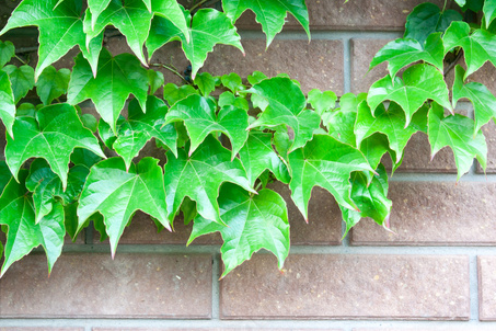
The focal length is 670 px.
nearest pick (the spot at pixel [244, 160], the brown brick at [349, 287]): The spot at pixel [244, 160].
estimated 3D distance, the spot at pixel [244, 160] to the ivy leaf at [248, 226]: 2.4 inches.
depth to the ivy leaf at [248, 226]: 22.1 inches.
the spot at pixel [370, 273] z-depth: 24.8 inches.
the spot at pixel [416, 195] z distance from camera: 24.8 inches.
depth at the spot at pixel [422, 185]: 24.8 inches.
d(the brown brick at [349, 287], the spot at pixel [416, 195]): 4.2 inches.
